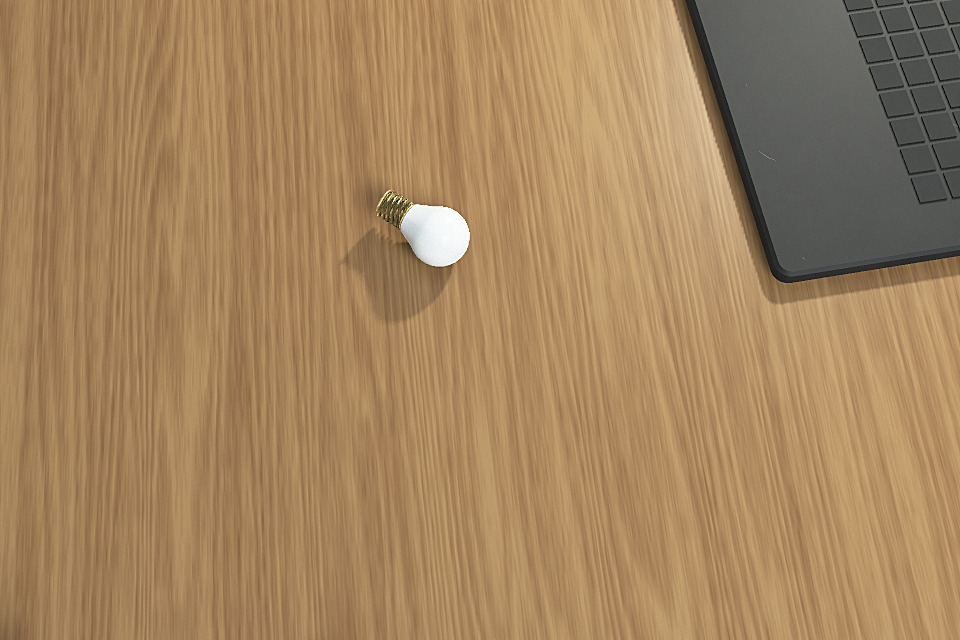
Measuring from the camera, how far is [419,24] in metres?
0.791

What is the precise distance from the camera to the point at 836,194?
73.6 cm

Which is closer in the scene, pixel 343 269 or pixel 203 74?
pixel 343 269

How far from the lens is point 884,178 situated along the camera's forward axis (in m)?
0.741

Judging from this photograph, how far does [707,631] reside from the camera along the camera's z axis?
643 mm

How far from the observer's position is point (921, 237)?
72.6cm

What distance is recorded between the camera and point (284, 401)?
2.254 ft

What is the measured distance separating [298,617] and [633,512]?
17.3 centimetres

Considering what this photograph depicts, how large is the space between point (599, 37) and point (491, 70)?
69mm

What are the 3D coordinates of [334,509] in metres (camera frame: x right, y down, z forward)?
(-0.073, 0.094, 0.664)

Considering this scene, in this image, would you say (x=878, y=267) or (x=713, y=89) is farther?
(x=713, y=89)

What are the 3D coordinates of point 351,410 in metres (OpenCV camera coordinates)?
(-0.066, 0.047, 0.686)

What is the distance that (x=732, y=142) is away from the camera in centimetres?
75.6

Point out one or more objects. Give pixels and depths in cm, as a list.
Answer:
- bulb (426, 228): 69.8 cm

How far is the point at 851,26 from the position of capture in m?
0.785

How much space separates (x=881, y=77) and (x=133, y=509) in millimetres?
479

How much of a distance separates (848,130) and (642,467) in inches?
9.23

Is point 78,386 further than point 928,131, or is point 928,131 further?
point 928,131
